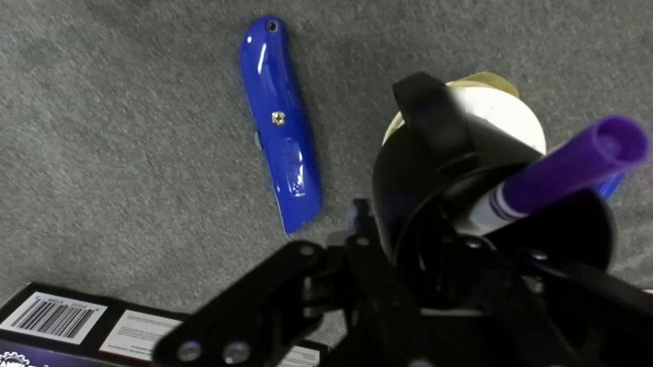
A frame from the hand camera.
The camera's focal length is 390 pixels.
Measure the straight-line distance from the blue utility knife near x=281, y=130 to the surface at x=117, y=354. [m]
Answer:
0.193 m
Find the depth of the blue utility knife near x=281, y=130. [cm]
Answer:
25.1 cm
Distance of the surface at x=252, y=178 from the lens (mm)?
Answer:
278 mm
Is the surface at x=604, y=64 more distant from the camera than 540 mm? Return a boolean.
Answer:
false
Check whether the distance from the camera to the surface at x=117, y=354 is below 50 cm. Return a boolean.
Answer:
true
